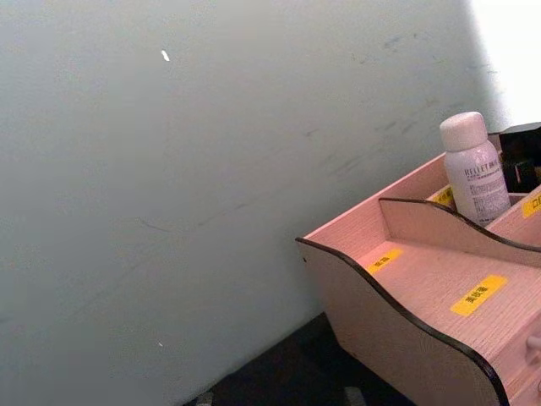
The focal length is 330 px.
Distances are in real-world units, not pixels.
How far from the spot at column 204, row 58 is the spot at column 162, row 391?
40.8cm
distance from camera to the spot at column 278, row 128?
39.1cm
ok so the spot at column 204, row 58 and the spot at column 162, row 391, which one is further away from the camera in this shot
The spot at column 162, row 391
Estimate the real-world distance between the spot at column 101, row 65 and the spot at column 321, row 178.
27.1cm
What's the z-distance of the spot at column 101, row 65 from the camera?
31.5cm
